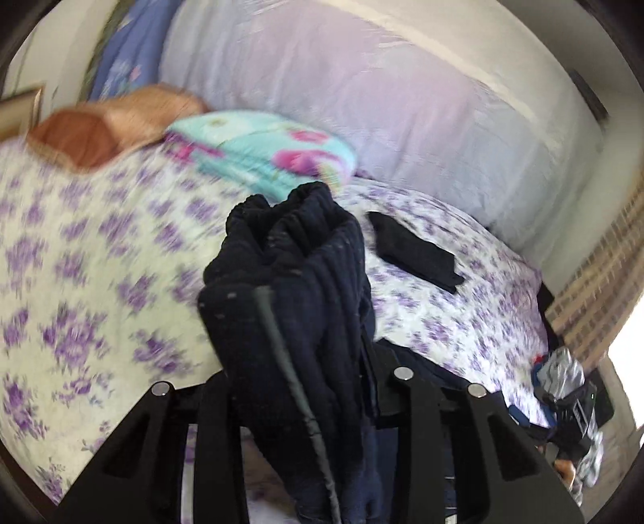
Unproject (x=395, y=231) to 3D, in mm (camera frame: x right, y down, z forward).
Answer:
(202, -86, 620)

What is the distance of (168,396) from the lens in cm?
6.1

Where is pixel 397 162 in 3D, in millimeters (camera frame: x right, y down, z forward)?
(283, -369, 806)

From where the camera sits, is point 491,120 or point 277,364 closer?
point 277,364

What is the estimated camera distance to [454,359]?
1.220 feet

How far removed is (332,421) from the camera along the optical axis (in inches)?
2.77

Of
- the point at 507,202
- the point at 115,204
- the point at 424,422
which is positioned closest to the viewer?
the point at 424,422

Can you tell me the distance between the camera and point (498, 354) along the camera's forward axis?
462 mm

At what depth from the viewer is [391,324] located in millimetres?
378

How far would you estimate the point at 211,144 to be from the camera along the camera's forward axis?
46.0cm

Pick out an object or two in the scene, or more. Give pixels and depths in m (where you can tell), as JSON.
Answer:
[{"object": "large pale headboard", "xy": [403, 100], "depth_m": 0.674}, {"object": "orange-brown pillow", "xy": [105, 129]}, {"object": "folded turquoise blanket", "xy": [266, 149], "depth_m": 0.472}, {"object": "bed", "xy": [81, 290]}]

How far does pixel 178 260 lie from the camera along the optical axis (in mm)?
268

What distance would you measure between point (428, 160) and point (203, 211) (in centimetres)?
76.2

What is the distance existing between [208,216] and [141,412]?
1.166 ft

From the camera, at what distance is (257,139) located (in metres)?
0.499

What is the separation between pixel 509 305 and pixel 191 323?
1003 mm

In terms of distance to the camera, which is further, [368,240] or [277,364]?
[368,240]

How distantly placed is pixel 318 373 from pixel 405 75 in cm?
92.0
